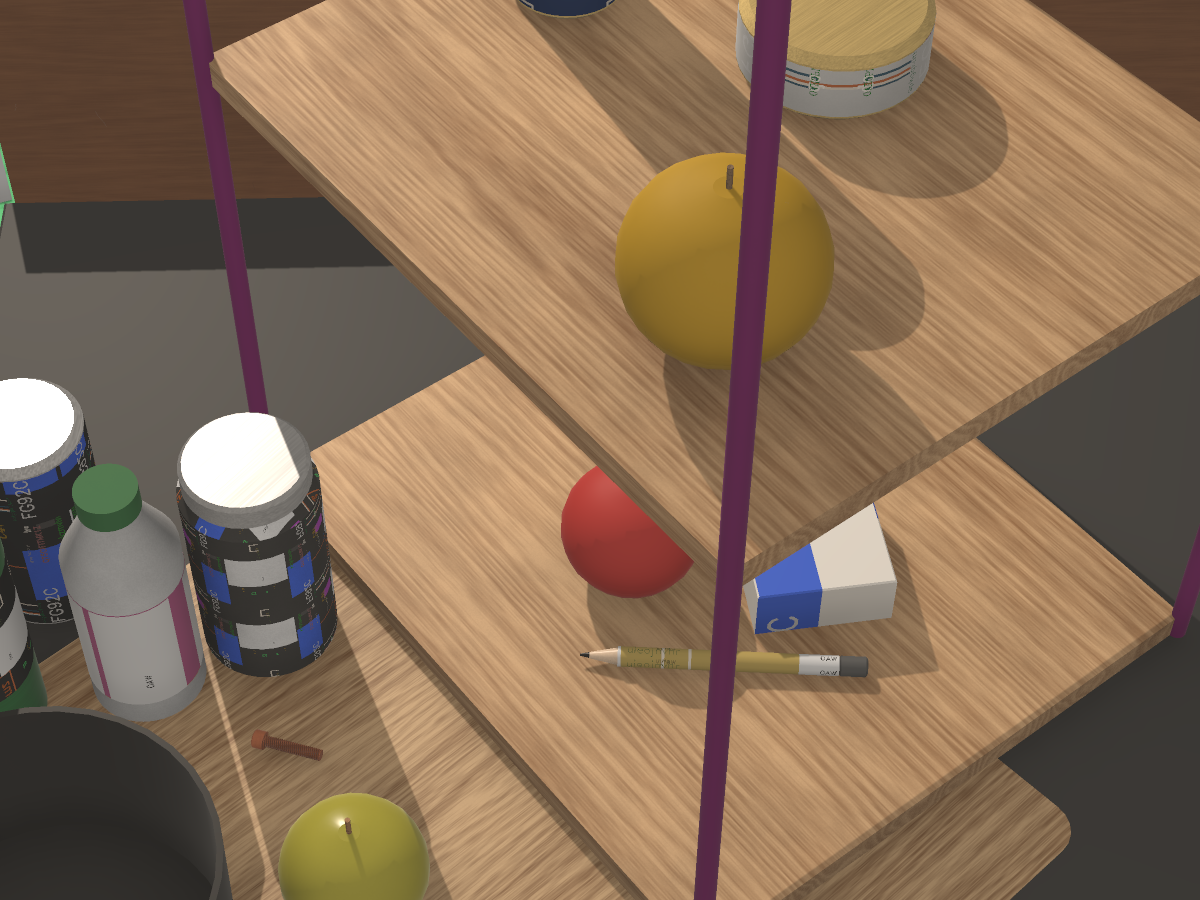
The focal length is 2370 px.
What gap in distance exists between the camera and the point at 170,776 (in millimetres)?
1067

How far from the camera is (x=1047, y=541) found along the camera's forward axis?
48.55 inches

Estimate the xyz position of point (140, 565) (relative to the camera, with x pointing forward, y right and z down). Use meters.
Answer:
(1.094, -0.212, 0.053)

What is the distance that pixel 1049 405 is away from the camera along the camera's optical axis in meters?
1.314

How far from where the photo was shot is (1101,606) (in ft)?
3.956

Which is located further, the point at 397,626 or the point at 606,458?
the point at 397,626

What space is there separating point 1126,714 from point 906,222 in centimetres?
33.3

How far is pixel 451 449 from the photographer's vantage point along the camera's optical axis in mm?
1272

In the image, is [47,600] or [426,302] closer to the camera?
[47,600]

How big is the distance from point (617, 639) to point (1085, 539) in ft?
0.829

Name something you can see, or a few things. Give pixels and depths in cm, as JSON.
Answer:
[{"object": "bolt", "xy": [284, 746], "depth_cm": 115.7}, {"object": "pen", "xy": [743, 661], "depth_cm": 117.1}]

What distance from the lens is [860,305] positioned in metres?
0.946

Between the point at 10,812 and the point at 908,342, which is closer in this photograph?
the point at 908,342

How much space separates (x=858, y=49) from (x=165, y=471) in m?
0.481

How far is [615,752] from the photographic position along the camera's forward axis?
1147 millimetres

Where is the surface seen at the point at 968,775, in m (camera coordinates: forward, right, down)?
(1.151, 0.179, 0.158)

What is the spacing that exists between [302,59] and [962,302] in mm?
313

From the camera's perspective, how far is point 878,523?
1.200 metres
